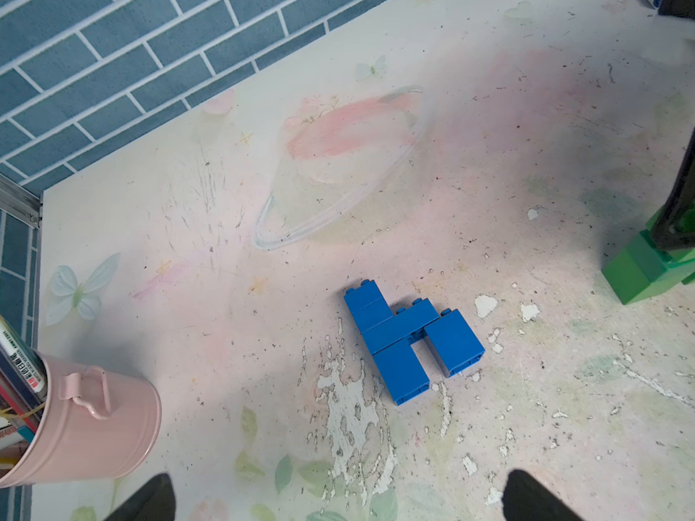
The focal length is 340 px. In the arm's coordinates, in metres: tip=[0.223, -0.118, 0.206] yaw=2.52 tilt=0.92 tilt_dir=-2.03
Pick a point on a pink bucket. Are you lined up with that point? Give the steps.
Pink bucket: at (95, 437)
Going straight down, the gripper lands at: (390, 461)
Error right in the image ≈ -0.232 m
Error up in the image ≈ 0.016 m
Image right, in the arm's axes = (cos(yaw), sin(yaw)) = (cos(2.52), sin(2.52)) = (-0.813, 0.582)
Image up, in the arm's axes = (-sin(yaw), cos(yaw)) = (-0.582, -0.813)
Move = error right * image right + error up * image up = -0.232 * (-0.813, 0.582) + 0.016 * (-0.582, -0.813) = (0.179, -0.148) m
Goal = tip + move = (0.223, -0.118) + (0.179, -0.148) = (0.402, -0.266) m
Distance to move = sqrt(0.179^2 + (-0.148)^2) = 0.232 m
Lined up (within 0.02 m)? 0.232 >= 0.02, so no
